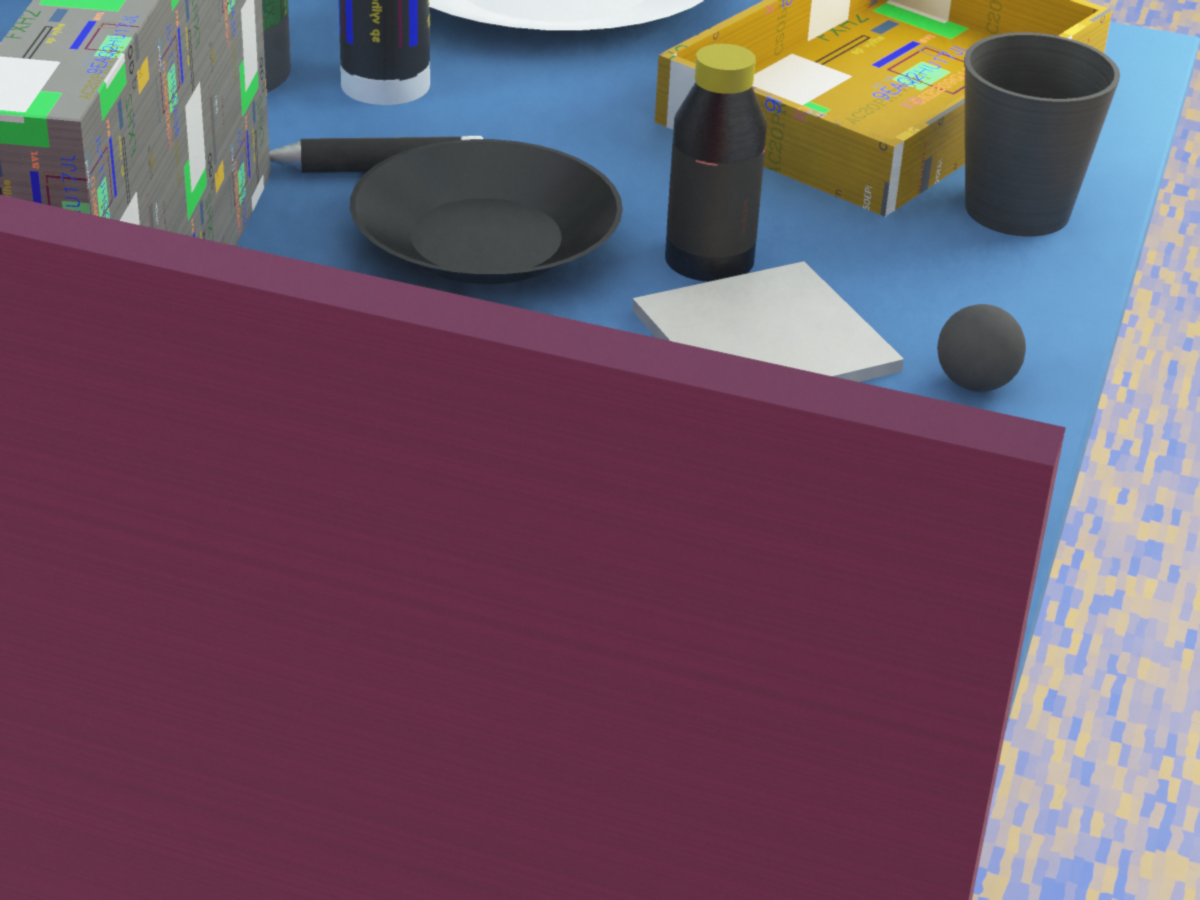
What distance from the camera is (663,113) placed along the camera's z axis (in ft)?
4.310

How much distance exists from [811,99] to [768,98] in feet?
0.317

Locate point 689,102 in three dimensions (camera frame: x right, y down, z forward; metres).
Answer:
(0.045, -0.176, 1.136)

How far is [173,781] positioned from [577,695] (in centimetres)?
17.7

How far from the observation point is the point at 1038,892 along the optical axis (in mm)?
1695

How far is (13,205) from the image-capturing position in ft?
2.311

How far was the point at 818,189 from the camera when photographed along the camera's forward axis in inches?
49.72

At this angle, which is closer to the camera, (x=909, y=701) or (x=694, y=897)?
(x=909, y=701)

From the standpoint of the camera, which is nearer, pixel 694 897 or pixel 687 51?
pixel 694 897

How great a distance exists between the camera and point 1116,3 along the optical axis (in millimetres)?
3028

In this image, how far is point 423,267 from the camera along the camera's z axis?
1.163 m

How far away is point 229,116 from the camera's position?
114.3 centimetres

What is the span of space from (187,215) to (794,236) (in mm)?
335

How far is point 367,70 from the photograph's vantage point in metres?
1.313

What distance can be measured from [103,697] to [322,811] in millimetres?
88

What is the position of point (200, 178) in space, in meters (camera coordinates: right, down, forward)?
(-0.196, -0.133, 1.098)

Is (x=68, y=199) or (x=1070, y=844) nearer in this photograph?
(x=68, y=199)
